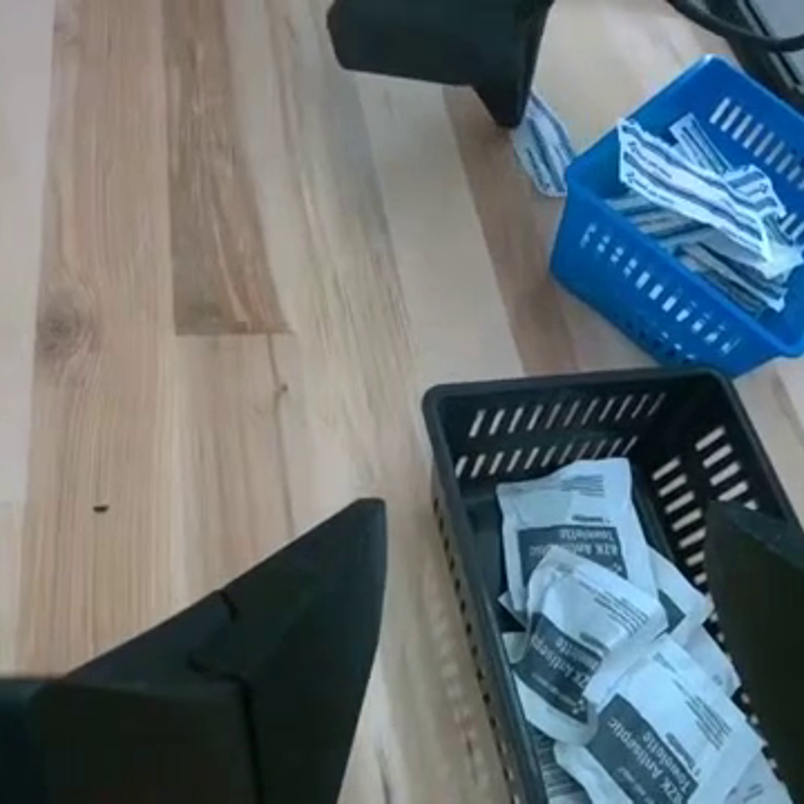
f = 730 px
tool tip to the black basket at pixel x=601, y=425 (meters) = 0.15
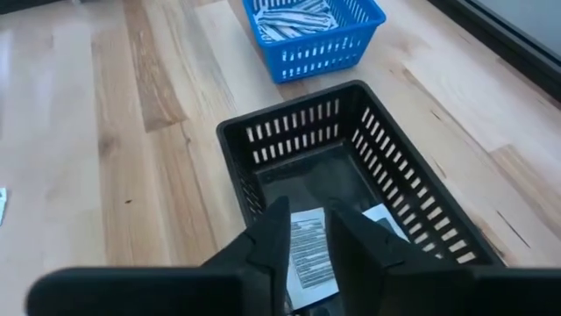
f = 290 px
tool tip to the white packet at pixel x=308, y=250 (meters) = 0.09
